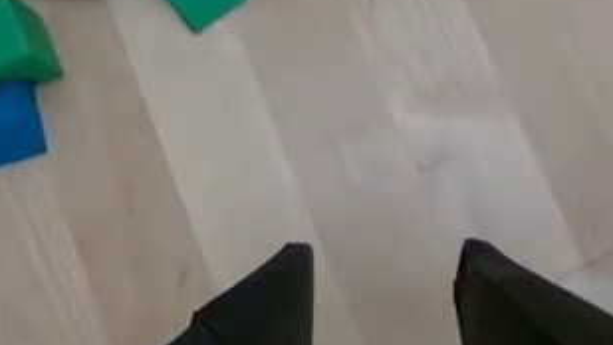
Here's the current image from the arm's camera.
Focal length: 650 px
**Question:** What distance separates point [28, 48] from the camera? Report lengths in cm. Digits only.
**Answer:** 24.8

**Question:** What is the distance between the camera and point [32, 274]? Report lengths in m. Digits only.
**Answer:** 0.266

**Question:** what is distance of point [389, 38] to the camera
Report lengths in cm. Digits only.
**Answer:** 26.5

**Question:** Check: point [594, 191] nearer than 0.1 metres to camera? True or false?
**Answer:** false

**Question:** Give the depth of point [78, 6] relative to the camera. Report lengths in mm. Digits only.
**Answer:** 278

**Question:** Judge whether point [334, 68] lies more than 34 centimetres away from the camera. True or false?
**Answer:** false

